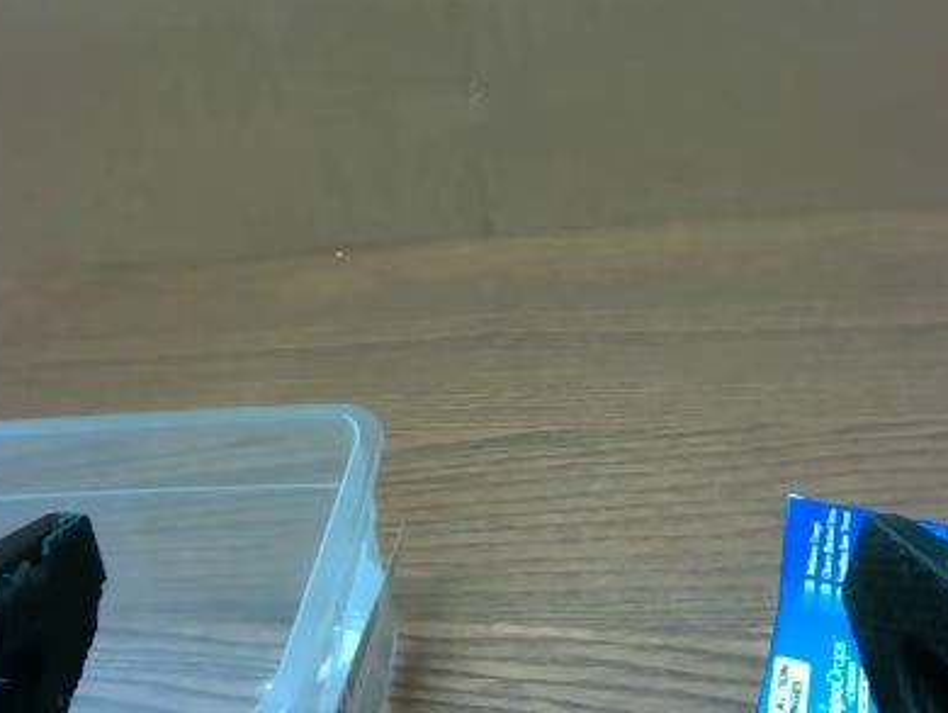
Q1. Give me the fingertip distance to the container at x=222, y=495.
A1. Roughly 23.5 centimetres

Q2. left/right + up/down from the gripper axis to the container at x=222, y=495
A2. Left by 9.4 centimetres, then down by 13.4 centimetres

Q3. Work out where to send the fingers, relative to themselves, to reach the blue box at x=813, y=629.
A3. Right by 11.2 centimetres, then down by 13.8 centimetres, then forward by 11.0 centimetres

